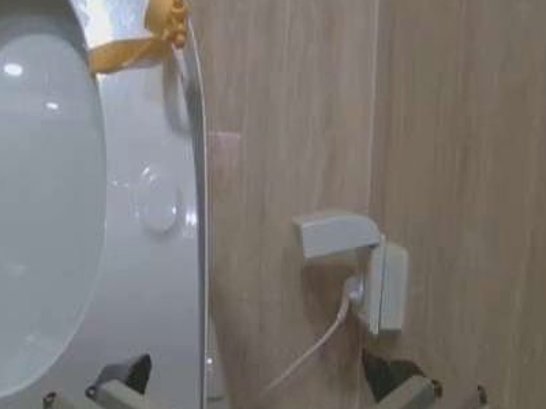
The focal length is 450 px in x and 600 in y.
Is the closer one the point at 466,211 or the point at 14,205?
the point at 14,205

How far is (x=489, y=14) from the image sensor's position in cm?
48.4

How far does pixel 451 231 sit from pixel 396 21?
0.293m

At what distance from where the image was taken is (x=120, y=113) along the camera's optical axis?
14.72 inches

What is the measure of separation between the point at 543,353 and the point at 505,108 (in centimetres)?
18.0

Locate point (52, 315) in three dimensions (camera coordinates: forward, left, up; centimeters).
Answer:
(39.4, 20.8, -7.8)

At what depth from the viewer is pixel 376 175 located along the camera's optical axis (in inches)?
28.89

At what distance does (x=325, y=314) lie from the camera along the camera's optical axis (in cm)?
74.3

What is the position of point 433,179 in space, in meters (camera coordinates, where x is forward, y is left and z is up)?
(0.574, -0.204, 0.024)

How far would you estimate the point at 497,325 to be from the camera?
1.452 ft

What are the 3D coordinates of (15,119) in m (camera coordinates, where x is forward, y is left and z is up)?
(0.411, 0.250, 0.063)

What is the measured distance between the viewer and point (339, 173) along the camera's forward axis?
741 millimetres

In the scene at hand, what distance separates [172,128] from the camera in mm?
375

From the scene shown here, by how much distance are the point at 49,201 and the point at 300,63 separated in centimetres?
43.2

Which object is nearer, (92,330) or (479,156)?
(92,330)

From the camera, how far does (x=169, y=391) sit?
35.3cm

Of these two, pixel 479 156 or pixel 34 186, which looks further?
pixel 479 156

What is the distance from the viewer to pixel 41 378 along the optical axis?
1.088 feet

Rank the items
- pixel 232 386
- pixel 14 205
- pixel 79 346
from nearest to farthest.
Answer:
pixel 79 346 < pixel 14 205 < pixel 232 386

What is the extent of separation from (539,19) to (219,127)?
1.417 feet

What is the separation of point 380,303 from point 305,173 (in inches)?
7.93

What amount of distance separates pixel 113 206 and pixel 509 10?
15.93 inches

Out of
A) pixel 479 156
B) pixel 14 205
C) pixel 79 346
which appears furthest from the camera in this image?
pixel 479 156
